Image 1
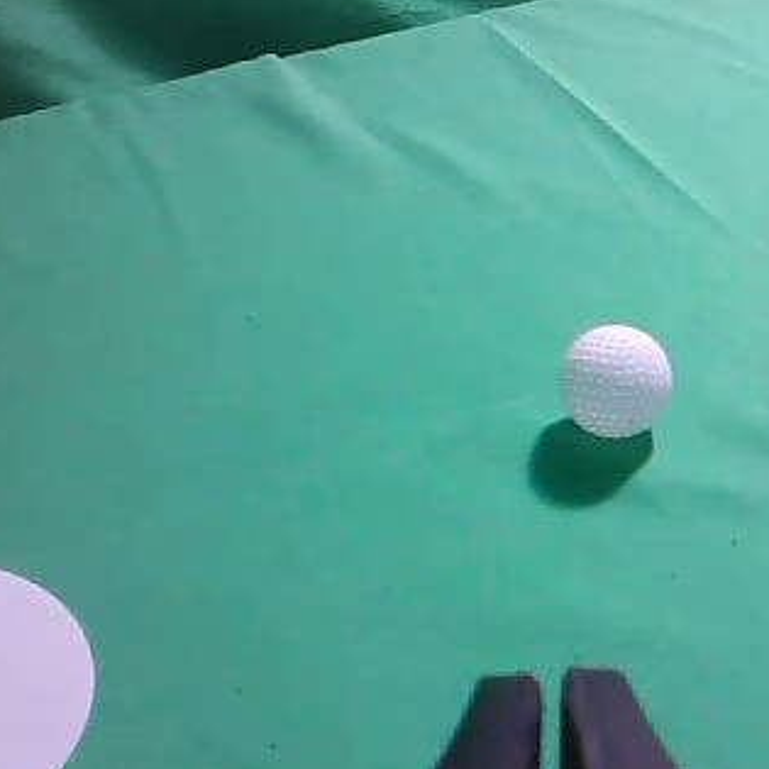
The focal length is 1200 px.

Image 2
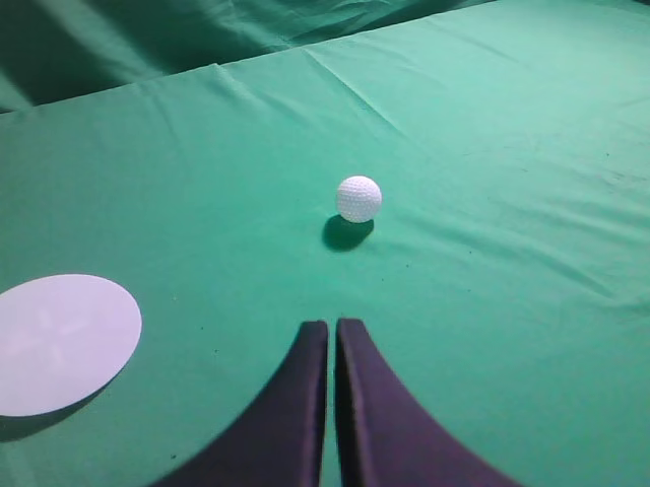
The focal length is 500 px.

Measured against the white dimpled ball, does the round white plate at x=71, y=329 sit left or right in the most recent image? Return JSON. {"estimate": "left"}
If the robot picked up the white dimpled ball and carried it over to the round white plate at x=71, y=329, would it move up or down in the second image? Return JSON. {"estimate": "down"}
